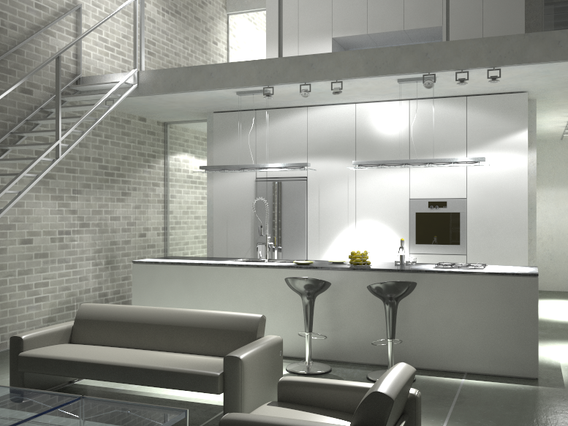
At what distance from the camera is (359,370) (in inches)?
249

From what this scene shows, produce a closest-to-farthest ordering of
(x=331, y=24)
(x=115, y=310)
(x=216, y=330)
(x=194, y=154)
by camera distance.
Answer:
(x=216, y=330) → (x=115, y=310) → (x=194, y=154) → (x=331, y=24)

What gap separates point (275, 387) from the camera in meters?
5.09

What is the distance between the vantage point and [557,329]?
8.69 meters

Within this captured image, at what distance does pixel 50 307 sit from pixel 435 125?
528cm

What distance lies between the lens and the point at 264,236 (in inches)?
353

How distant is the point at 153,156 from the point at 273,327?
13.8ft

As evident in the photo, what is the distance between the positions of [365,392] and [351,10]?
27.4 ft

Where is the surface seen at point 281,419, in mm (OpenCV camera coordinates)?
(-14, 987, 3092)

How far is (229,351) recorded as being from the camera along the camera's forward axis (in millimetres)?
5180

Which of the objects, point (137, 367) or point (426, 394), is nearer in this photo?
point (137, 367)

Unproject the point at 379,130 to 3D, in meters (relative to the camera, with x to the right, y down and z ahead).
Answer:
(1.23, -1.07, 8.46)

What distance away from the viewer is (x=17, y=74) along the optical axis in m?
7.33

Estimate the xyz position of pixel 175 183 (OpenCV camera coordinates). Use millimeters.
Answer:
(-1733, -477, 10266)

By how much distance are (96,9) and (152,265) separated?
3.73 meters

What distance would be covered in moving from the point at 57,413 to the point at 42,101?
15.5ft

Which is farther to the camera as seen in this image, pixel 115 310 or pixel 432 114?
pixel 432 114

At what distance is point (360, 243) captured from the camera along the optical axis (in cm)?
854

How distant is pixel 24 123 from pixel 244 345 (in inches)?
162

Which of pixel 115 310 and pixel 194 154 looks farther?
pixel 194 154

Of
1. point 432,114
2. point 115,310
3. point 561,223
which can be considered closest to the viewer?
point 115,310

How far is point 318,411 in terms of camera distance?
12.1ft

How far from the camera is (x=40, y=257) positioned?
7.68 m
